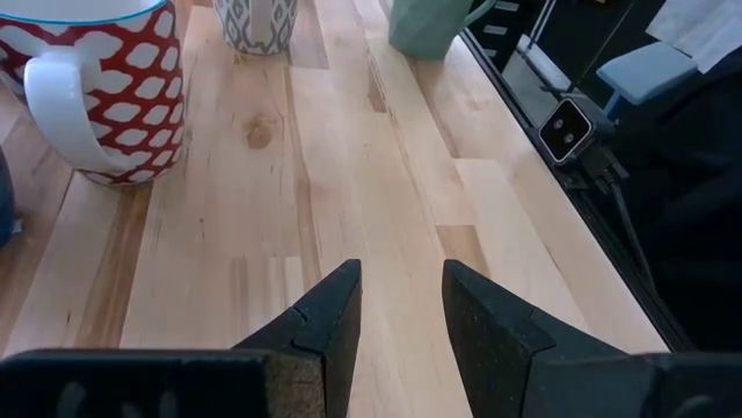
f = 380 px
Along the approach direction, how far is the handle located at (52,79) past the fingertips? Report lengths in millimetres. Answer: 55
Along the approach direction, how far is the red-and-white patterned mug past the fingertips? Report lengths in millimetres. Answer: 75
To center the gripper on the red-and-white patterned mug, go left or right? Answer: left
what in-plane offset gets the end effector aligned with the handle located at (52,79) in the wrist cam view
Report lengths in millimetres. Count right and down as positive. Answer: [-134, -55]
